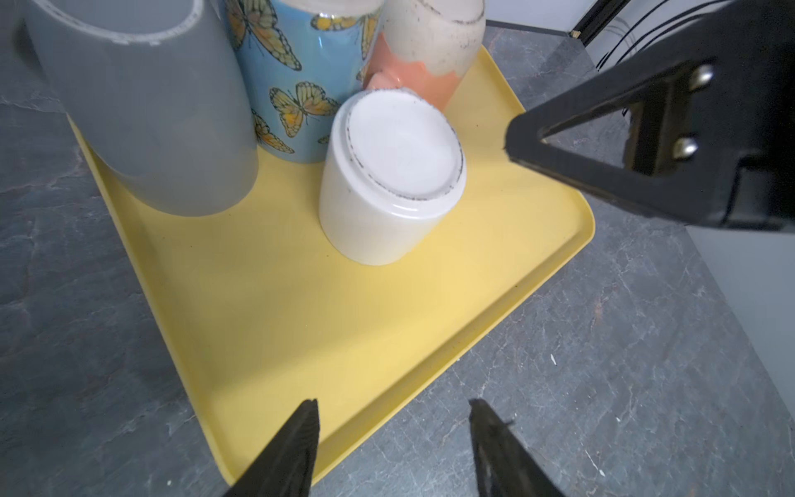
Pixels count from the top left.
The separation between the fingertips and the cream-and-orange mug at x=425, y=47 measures 21 cm.
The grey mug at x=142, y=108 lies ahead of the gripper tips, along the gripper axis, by 7 cm.
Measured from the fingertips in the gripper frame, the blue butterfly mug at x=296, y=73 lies 5 cm to the left, 10 cm up and 11 cm forward.
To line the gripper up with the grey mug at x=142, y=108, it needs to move 10 cm to the left.
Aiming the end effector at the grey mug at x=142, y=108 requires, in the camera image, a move up.
